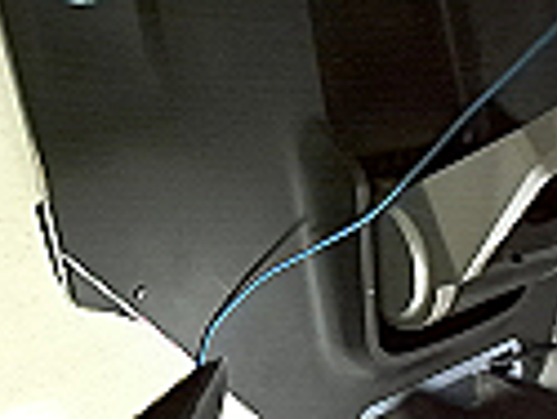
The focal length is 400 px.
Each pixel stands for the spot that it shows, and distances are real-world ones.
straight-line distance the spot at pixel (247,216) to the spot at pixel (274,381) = 142 millimeters
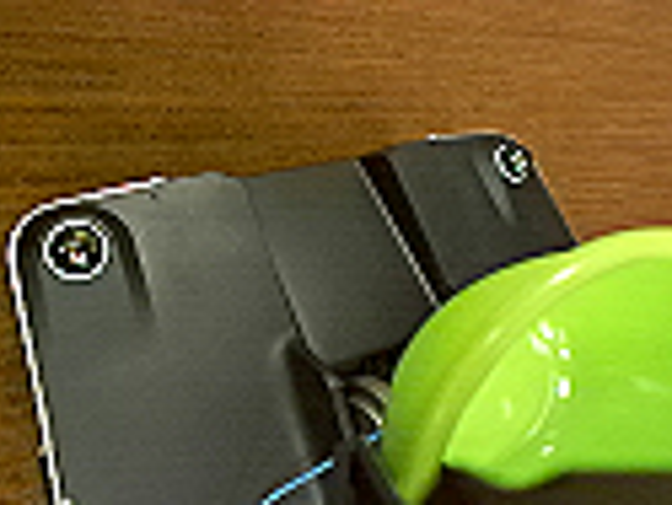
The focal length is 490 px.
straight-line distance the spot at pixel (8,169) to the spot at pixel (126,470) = 494 millimeters
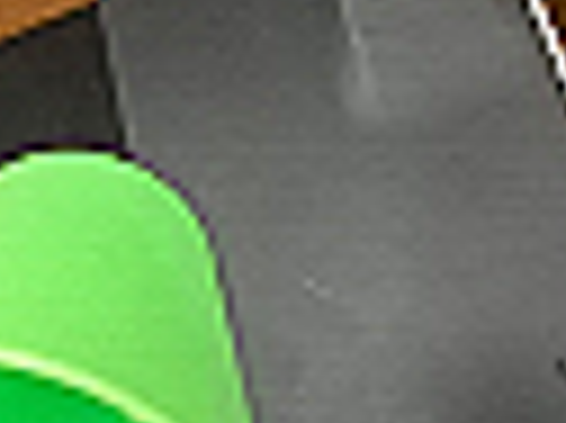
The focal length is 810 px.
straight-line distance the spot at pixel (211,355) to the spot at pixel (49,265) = 34 millimeters
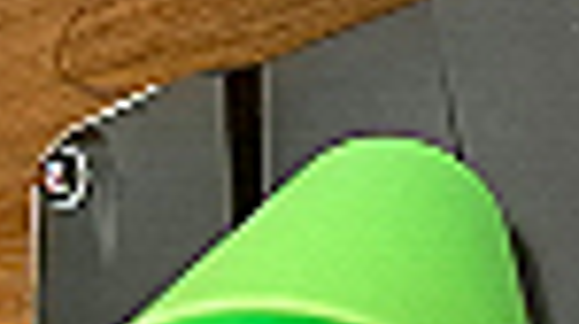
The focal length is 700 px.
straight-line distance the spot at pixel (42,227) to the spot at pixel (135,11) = 429 millimeters
